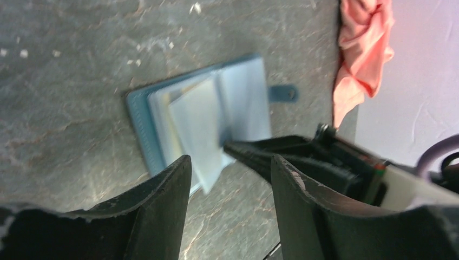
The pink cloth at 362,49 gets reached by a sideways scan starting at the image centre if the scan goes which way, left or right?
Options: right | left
right
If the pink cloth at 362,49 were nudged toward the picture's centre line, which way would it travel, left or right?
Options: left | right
left
